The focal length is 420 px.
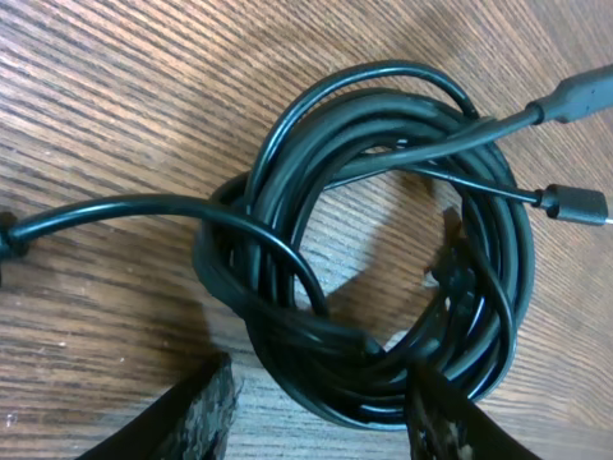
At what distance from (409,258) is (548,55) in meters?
0.110

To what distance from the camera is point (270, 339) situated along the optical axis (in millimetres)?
93

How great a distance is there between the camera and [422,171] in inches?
4.07

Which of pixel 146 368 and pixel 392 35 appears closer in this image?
pixel 146 368

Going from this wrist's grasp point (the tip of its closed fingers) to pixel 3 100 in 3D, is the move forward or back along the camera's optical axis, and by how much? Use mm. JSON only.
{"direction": "back", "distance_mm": 20}

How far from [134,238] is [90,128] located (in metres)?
0.024

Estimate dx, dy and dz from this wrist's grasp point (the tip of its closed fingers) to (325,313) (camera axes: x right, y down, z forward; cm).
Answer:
(0.1, -1.4, 0.2)

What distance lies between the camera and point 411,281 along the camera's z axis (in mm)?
139

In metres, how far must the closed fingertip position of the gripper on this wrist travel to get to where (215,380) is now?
0.026

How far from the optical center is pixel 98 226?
8.6cm

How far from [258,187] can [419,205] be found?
67 millimetres

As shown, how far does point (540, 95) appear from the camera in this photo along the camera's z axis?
0.167 meters

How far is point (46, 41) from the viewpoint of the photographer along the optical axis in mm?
77

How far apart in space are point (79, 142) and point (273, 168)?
3.8cm

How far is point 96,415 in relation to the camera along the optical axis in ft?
0.296

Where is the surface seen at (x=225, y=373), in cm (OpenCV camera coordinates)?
(-1.7, 3.1, 8.9)

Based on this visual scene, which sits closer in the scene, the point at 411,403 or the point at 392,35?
the point at 411,403

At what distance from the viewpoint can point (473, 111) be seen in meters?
0.118

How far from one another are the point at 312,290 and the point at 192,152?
41mm

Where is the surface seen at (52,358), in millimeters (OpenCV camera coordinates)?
(-51, 26, 84)

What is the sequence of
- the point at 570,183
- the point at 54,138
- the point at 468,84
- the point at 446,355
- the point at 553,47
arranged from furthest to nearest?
1. the point at 570,183
2. the point at 553,47
3. the point at 468,84
4. the point at 446,355
5. the point at 54,138

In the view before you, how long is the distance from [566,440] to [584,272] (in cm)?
9.9

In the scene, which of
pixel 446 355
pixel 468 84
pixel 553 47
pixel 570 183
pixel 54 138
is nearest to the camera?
pixel 54 138

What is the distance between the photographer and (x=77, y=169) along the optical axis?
0.271 feet

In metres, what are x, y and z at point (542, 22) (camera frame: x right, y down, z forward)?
(0.095, -0.084, 0.161)

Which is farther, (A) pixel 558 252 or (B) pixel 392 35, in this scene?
(A) pixel 558 252

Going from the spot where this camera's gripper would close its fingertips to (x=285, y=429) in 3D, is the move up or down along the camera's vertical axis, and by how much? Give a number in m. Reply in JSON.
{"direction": "down", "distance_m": 0.023}
